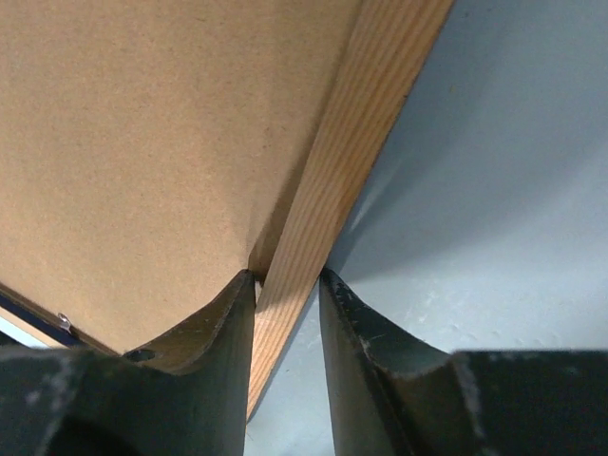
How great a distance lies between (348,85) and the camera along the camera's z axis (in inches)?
3.84

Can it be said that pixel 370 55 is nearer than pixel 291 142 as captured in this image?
Yes

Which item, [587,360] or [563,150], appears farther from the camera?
[563,150]

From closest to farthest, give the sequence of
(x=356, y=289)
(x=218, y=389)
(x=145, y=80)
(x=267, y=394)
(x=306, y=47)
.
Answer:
(x=218, y=389), (x=306, y=47), (x=145, y=80), (x=356, y=289), (x=267, y=394)

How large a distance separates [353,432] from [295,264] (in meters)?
0.063

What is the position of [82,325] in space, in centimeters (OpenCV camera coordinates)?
(-13.4, 5.9, 23.9)

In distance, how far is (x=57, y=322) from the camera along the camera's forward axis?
252 millimetres

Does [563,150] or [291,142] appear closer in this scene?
[563,150]

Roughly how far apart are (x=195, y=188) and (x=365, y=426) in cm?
9.6

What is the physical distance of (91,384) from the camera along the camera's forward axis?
0.035 m

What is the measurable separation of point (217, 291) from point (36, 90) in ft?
0.324

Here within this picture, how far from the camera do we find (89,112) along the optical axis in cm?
13.6

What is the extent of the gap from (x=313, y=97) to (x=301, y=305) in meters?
0.073

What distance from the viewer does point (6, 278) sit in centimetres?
24.2

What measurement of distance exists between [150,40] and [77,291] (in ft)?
0.518

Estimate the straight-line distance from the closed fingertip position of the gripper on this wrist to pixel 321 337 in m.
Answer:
0.036

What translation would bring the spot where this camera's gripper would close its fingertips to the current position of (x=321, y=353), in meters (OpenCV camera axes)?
(0.014, 0.036, 0.027)

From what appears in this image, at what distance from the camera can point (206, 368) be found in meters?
0.066

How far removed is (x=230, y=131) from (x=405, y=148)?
0.050m

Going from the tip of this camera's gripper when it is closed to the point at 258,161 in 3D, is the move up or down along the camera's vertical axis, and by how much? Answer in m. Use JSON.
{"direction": "up", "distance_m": 0.038}

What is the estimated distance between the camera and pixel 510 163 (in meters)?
0.102

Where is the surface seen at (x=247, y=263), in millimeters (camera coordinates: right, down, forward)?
(-21, 13, 152)

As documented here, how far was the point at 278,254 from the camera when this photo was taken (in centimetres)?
13.5

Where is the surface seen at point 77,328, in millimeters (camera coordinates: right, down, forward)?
(-140, 62, 245)

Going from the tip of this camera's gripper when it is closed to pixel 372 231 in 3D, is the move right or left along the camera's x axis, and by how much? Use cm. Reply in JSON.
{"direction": "right", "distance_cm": 2.8}

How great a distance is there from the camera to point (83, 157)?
15.0cm

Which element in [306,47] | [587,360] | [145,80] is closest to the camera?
[587,360]
